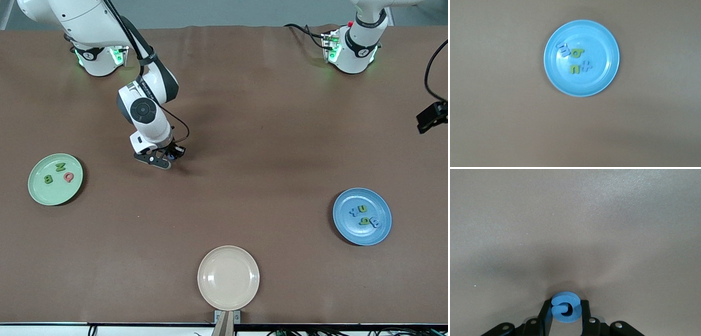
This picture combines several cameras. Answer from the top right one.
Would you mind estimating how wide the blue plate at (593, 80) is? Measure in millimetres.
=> ~200 mm.
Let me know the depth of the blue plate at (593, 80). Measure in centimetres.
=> ~57.9 cm.
